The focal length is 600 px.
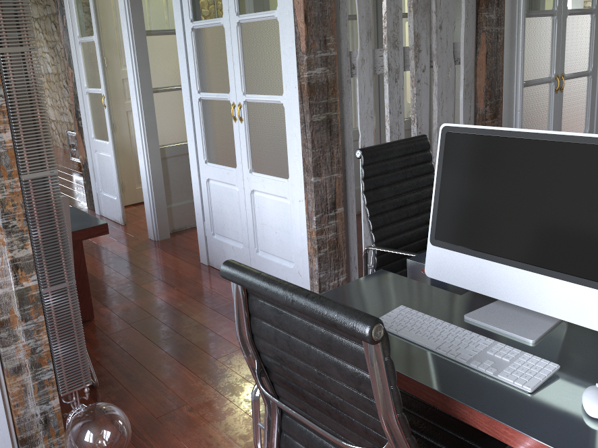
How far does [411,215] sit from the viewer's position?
2515 millimetres

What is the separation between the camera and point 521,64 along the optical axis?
3.44 meters

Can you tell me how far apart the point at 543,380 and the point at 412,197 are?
1.35 m

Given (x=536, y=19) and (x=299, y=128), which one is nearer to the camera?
(x=299, y=128)

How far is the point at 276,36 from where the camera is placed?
3.02 meters

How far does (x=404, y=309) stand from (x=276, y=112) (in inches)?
71.9

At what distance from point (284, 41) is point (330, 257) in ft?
3.64

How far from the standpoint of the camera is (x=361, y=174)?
2374 millimetres

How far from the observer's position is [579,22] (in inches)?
155

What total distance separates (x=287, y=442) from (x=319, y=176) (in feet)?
4.59

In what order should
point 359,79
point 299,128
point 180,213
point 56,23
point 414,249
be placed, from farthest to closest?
point 56,23, point 180,213, point 299,128, point 359,79, point 414,249

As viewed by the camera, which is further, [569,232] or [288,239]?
[288,239]

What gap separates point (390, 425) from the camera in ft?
3.29

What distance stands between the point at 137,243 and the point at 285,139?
2.04 m

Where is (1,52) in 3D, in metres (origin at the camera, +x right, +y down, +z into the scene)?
(-0.91, -0.52, 1.78)

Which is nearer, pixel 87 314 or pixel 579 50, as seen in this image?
pixel 87 314

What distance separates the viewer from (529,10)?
11.6 feet

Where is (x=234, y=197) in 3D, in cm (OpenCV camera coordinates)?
(-40, -17, 369)

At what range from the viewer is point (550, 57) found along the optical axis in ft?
12.4

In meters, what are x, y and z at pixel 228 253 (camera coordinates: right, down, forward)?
(-0.46, 0.19, 3.88)

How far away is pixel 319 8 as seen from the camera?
2448 millimetres

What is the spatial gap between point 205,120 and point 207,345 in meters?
1.46

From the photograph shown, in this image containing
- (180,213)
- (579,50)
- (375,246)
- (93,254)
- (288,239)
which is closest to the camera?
(375,246)
